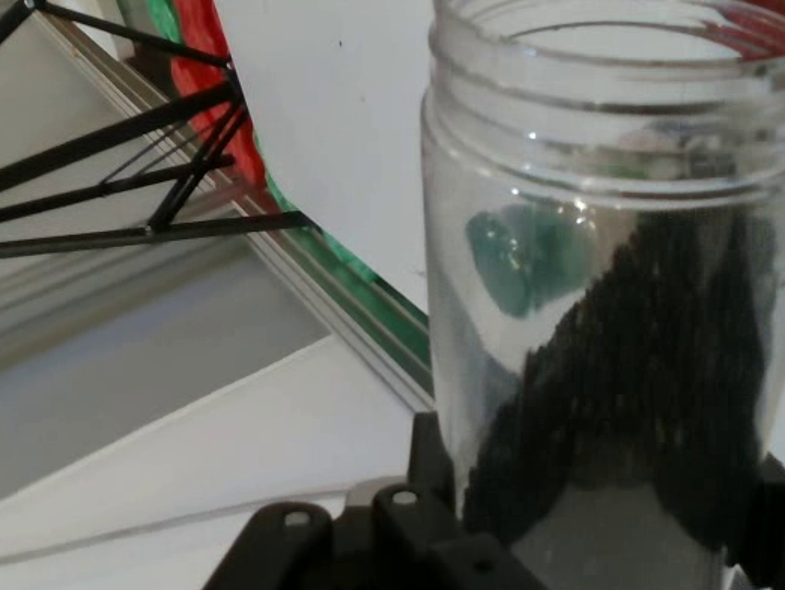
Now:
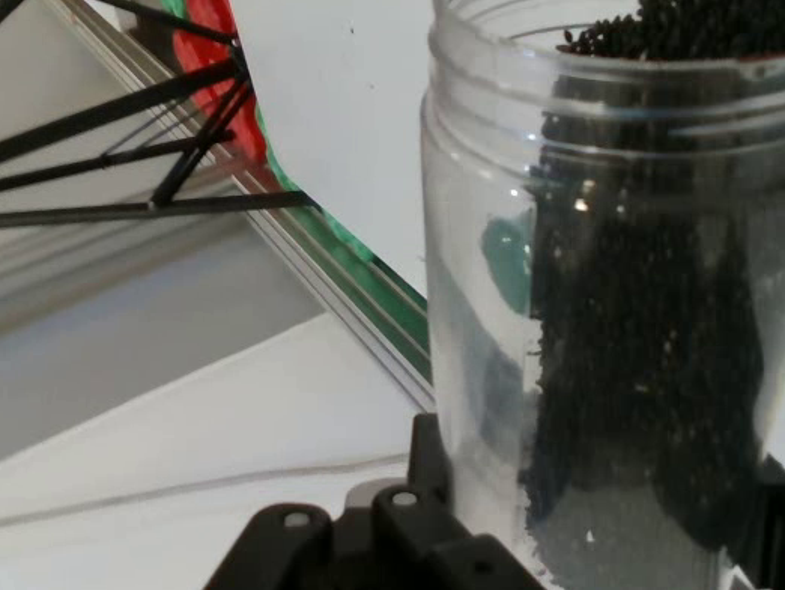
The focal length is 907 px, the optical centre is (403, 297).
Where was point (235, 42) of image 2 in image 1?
[229, 65]
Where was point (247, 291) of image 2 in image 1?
[250, 314]
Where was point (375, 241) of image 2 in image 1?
[376, 260]
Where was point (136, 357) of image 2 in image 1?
[139, 384]
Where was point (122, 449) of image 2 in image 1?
[126, 478]
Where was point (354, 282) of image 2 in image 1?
[356, 301]
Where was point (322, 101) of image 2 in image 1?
[317, 119]
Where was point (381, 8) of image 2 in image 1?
[371, 21]
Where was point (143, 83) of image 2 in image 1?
[140, 109]
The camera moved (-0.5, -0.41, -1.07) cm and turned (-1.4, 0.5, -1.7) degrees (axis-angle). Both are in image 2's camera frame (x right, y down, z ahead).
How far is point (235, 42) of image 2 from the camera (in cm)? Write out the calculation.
Same point in image 1: (229, 65)
Lens distortion: small
Corrected for the turn = (229, 65) rotated by (1.4, -0.5, 1.7) degrees = (227, 36)
Disparity in x = 227 - 235 = -8 px, too small to triangulate
Estimated depth ~ 94.1 cm
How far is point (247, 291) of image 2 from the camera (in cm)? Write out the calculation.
Same point in image 1: (250, 314)
Lens distortion: small
Corrected for the turn = (250, 314) rotated by (1.4, -0.5, 1.7) degrees = (242, 287)
Disparity in x = 242 - 247 = -5 px, too small to triangulate
Estimated depth ~ 107.3 cm
